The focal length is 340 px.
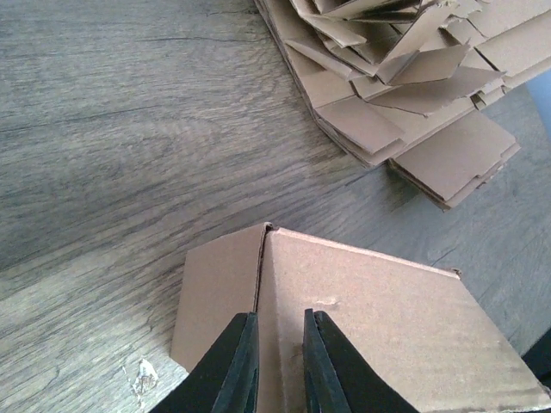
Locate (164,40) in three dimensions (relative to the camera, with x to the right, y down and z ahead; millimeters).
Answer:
(-76, -113, 223)

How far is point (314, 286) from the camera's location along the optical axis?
11.1cm

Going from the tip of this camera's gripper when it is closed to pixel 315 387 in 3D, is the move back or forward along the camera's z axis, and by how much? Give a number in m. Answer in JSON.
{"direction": "back", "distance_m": 0.023}

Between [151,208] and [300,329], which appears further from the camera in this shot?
[151,208]

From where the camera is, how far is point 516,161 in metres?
0.438

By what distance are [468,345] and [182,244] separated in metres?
0.156

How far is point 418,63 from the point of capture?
0.319 m

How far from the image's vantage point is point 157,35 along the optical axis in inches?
8.72

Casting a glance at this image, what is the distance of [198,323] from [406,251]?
8.20 inches

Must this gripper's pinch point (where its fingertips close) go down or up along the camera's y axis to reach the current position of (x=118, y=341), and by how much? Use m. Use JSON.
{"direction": "down", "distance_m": 0.034}

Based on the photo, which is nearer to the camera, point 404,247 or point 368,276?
point 368,276

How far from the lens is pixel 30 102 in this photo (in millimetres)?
177

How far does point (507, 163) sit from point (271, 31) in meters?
0.346

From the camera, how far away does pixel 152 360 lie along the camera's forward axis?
181mm

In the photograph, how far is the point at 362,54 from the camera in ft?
0.877

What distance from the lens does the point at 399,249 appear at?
294 mm

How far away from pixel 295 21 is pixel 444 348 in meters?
0.244

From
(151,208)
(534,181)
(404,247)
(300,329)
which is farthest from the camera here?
(534,181)

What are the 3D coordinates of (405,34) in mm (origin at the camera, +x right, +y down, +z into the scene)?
(93, -128, 245)

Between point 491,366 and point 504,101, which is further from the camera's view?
point 504,101

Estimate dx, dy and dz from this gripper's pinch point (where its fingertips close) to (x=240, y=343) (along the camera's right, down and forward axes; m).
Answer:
(-0.009, -0.006, -0.023)

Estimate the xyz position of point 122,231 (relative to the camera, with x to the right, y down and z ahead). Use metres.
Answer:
(-0.087, 0.012, 0.187)

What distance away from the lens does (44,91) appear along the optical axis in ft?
0.595

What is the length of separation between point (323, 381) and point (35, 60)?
21.8 cm

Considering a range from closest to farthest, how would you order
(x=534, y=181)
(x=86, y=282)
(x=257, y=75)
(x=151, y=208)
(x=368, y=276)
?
1. (x=368, y=276)
2. (x=86, y=282)
3. (x=151, y=208)
4. (x=257, y=75)
5. (x=534, y=181)

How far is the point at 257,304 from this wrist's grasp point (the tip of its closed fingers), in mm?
17

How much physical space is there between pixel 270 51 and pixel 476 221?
0.278 m
